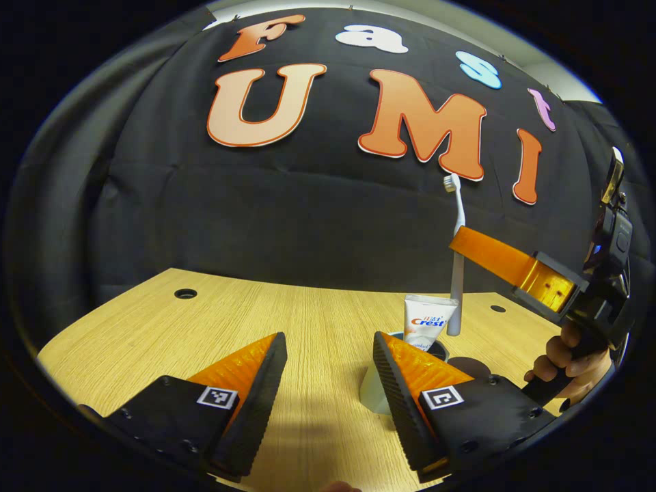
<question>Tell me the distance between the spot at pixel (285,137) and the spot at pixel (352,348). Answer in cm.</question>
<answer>It comes to 55.8 centimeters.</answer>
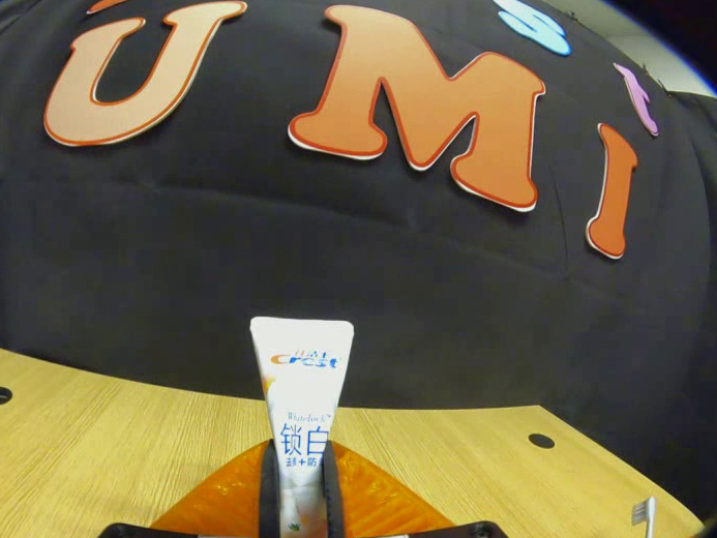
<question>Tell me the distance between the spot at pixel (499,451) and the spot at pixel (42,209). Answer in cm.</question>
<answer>It comes to 83.9 centimeters.</answer>
